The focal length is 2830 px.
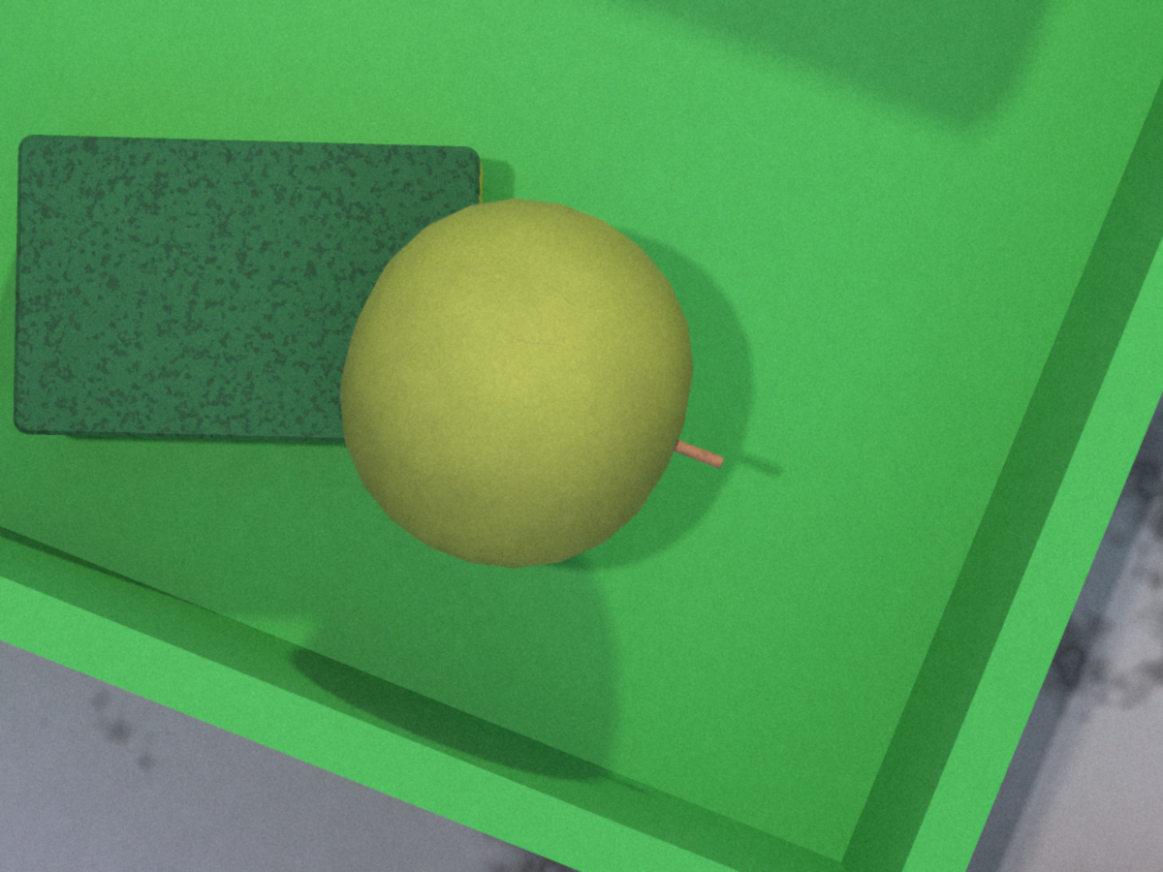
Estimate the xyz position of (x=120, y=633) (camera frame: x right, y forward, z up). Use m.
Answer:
(-0.095, 0.583, -0.041)

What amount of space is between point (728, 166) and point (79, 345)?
15.4cm

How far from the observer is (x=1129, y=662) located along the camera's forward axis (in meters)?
0.663

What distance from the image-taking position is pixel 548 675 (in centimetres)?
65.7

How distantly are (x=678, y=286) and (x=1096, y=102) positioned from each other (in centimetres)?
10.5

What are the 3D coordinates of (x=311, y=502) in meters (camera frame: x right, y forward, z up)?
(-0.062, 0.655, -0.015)

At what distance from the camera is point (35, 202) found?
24.10 inches

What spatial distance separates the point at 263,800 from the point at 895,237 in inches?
7.74

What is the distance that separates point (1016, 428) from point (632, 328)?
0.140 metres

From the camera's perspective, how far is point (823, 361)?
0.656m

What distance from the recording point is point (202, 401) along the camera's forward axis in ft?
2.016

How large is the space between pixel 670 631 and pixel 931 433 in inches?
2.99

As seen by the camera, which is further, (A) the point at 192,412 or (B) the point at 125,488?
(B) the point at 125,488

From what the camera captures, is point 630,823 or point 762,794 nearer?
point 630,823

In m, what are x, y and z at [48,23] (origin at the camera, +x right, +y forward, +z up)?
(-0.122, 0.650, 0.095)

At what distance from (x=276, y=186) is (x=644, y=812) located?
0.517ft

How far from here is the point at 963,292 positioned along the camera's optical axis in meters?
0.656

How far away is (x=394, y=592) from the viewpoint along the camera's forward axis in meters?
0.656

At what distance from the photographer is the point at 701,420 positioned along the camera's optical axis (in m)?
0.656

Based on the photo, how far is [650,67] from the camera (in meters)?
0.653
